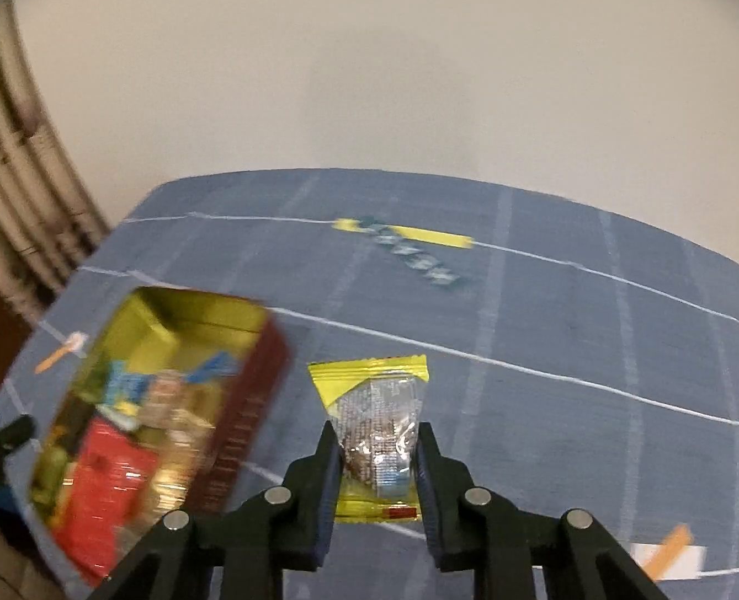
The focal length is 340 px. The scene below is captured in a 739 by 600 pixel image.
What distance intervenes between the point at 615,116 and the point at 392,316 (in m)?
0.323

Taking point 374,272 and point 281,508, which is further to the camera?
point 374,272

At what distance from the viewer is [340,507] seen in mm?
94

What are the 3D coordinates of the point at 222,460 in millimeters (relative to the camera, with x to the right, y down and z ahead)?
(-90, 95, 174)

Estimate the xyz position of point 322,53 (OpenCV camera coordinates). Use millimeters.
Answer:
(-58, -304, 332)

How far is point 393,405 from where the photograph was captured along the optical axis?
0.108 meters

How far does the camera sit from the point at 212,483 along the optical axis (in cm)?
16.3

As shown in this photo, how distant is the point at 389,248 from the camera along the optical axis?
1.045ft

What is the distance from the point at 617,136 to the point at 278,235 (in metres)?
0.395

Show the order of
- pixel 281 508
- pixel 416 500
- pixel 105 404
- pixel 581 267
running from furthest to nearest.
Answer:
pixel 581 267, pixel 105 404, pixel 416 500, pixel 281 508

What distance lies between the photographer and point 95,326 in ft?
1.021

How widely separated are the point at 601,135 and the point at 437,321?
284mm

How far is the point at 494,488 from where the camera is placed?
0.540ft

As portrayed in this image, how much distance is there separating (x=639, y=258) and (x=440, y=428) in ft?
0.916

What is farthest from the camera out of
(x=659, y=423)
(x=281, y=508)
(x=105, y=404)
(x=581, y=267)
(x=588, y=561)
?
(x=581, y=267)

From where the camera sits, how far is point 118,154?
1.924ft

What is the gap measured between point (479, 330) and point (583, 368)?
0.085m

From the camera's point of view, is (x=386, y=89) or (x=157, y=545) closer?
(x=157, y=545)

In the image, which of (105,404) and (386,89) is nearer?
(105,404)

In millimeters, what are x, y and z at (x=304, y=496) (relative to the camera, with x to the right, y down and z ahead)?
(-16, 47, 72)

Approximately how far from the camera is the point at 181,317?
0.290 meters

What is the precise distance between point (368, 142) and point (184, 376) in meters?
0.346

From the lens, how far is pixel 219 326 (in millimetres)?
277
